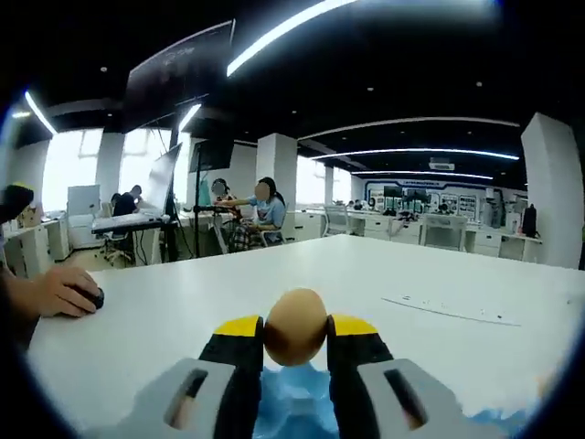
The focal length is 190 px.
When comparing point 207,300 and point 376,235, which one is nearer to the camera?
point 207,300

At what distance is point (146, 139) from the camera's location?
295.2 centimetres

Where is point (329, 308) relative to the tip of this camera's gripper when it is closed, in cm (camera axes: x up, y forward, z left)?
(-7.4, 15.6, -4.3)

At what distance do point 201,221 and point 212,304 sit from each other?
1757 millimetres

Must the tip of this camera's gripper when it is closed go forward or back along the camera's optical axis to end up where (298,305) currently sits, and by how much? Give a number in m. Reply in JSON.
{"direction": "back", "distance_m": 0.026}

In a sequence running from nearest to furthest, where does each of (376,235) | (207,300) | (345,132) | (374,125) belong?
(207,300)
(376,235)
(374,125)
(345,132)

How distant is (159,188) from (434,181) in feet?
19.918

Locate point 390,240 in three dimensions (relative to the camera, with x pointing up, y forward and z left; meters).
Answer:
(-0.169, 2.261, -1.224)

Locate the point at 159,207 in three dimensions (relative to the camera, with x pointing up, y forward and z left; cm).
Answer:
(6.4, 50.4, 43.6)

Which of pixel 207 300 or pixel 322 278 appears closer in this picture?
pixel 207 300

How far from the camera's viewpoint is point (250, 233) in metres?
2.035

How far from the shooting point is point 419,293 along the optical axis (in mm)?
309

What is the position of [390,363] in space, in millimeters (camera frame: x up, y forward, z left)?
(-51, 52, -36)

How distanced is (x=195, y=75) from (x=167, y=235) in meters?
0.609

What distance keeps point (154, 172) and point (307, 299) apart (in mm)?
824

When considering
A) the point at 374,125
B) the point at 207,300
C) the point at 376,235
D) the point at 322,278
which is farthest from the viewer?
the point at 374,125

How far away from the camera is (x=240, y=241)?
6.574 ft

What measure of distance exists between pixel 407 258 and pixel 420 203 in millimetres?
4860

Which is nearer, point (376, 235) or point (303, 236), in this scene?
point (376, 235)

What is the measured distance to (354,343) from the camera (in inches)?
2.81

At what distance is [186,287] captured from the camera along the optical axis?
31.8 cm

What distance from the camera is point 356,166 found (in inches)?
205.93

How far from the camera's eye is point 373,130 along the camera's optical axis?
3.563 metres

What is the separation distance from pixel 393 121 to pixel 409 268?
358.7 centimetres

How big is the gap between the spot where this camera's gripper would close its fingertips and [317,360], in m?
0.098

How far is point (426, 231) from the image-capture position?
5.078ft

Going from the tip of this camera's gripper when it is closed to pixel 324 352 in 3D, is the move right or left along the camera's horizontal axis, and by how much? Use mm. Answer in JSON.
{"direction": "right", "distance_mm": 22}
